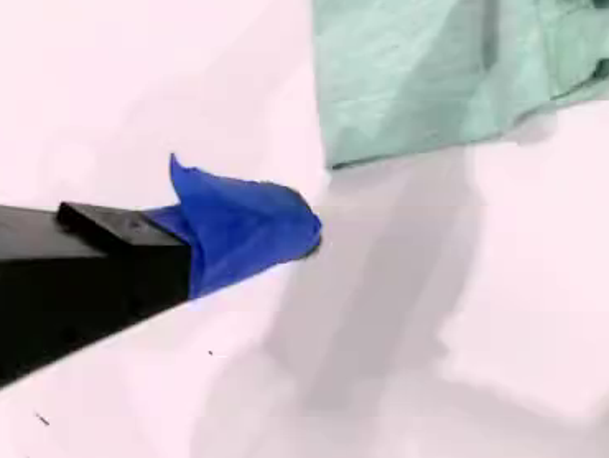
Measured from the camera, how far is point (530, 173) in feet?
0.348

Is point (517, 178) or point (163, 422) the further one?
point (163, 422)

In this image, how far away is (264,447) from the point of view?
0.140 meters

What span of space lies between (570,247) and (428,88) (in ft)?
0.121

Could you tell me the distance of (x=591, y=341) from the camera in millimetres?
99

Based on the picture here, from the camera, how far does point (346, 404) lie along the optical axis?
0.127m

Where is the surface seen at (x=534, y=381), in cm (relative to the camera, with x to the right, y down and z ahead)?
(3.8, 2.5, 10.4)

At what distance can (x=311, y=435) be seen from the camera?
13.2 cm

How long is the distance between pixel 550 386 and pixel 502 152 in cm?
4.0

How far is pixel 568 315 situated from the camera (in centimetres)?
10.1

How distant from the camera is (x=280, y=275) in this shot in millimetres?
139

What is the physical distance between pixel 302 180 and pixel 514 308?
0.167 ft

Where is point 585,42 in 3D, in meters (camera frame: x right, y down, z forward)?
(0.043, -0.028, 0.098)

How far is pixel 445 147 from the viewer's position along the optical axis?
4.52 inches

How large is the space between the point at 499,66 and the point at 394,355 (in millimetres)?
54

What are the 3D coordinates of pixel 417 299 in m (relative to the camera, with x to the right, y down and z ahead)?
(0.021, 0.013, 0.118)

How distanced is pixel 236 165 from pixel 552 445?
8.5cm

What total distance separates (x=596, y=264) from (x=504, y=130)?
0.087ft

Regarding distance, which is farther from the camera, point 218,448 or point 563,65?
point 218,448

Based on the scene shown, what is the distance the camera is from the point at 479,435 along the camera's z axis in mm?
109
